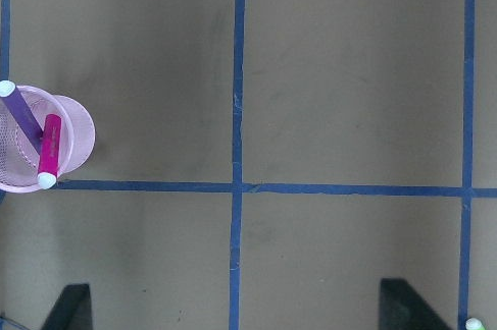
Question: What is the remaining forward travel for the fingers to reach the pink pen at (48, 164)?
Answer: Approx. 22.0cm.

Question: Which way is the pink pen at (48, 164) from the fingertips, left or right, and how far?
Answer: 13.1cm left.

